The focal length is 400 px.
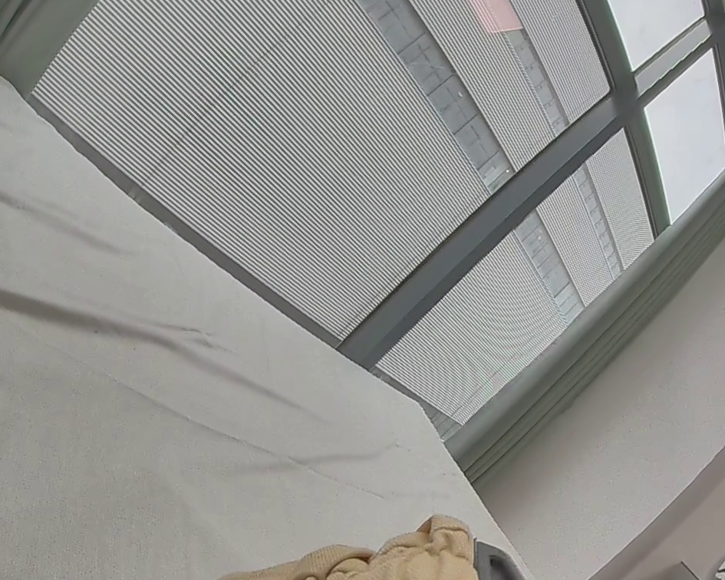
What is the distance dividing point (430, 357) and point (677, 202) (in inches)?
68.02

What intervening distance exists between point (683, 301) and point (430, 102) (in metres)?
1.755

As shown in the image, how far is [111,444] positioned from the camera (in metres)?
0.394

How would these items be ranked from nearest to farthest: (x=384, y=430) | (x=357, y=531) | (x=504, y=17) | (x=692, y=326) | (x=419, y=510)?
(x=357, y=531), (x=419, y=510), (x=384, y=430), (x=504, y=17), (x=692, y=326)

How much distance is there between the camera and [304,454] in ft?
2.221

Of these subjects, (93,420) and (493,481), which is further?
(493,481)

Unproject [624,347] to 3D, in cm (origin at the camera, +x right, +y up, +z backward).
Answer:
(141.0, -29.0, -183.2)

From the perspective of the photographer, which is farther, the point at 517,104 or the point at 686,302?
the point at 686,302

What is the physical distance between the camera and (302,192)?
1.298m

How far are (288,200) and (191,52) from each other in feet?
1.704

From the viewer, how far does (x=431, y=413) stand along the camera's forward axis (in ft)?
5.947

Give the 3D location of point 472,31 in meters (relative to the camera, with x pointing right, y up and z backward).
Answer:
(0.332, 0.901, -1.221)

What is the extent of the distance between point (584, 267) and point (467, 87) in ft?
3.412

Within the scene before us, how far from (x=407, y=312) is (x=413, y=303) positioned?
4.0 centimetres

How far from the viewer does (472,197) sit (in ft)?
4.968

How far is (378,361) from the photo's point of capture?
5.197ft

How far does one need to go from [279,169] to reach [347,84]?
33.3cm

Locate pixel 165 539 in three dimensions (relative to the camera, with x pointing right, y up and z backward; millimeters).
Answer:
(-212, -240, -345)

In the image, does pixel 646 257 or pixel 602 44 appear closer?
pixel 602 44

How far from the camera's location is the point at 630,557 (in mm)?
1440

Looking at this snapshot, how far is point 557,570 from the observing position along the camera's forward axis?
1.415m

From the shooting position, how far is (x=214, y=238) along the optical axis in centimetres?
125.0

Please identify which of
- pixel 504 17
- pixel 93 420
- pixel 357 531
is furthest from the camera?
pixel 504 17
